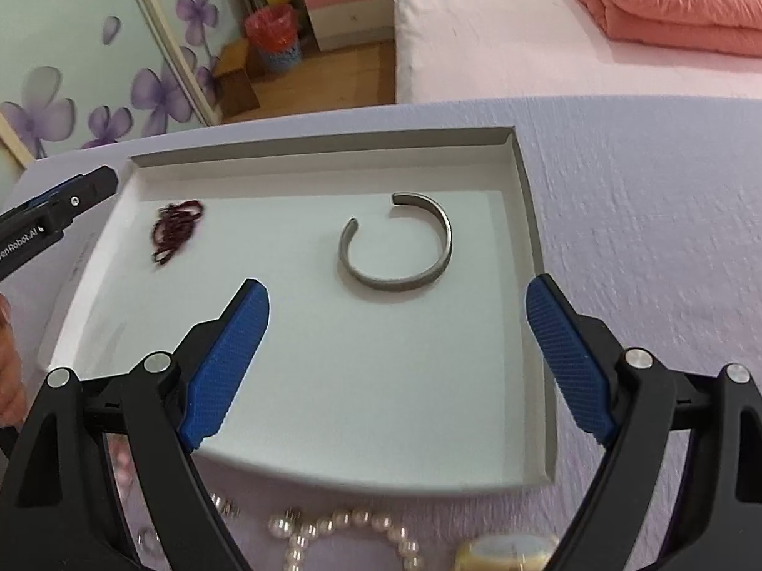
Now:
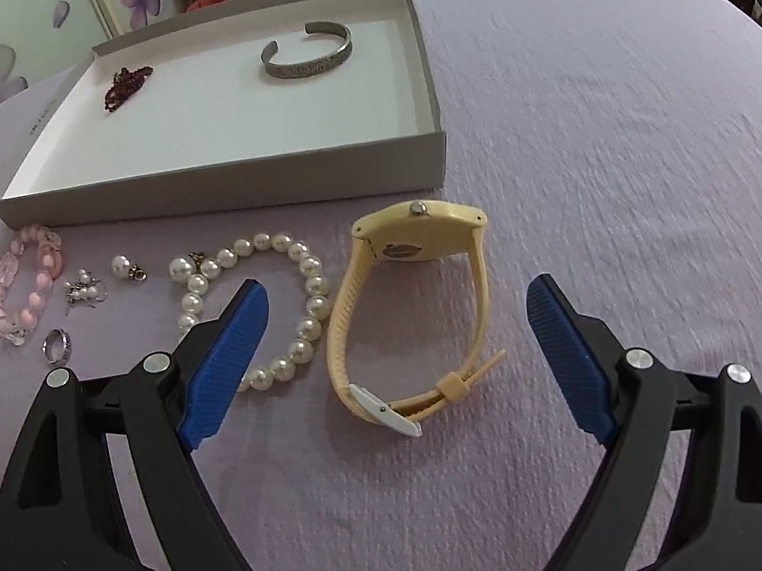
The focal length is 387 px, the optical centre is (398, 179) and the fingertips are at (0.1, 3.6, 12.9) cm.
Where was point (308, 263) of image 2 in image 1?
[407, 546]
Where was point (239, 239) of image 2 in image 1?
[337, 510]
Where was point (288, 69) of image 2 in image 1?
[375, 276]
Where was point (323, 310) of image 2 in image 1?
out of view
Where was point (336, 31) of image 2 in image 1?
[431, 210]
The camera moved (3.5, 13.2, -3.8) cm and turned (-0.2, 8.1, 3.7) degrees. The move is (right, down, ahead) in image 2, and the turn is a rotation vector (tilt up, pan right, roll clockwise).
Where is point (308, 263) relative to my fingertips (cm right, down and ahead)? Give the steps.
In image 1: (407, 546)
Lens distortion: too large to triangulate
Estimated depth: about 15.1 cm
Right of the camera: about -3.6 cm
Down from the camera: about 3.4 cm
From the fingertips = (right, down, depth) - fingertips = (-3.6, 3.4, 15.1) - (0.1, 3.6, 12.9) = (-3.7, -0.2, 2.2) cm
Would the fingertips close on that exact spot? no
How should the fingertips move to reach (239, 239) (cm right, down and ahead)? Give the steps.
In image 1: (337, 510)
Lens distortion: too large to triangulate
Estimated depth: about 16.0 cm
Right of the camera: about -7.1 cm
Down from the camera: about 2.7 cm
From the fingertips = (right, down, depth) - fingertips = (-7.1, 2.7, 16.0) - (0.1, 3.6, 12.9) = (-7.2, -0.9, 3.1) cm
Would the fingertips close on that exact spot? no
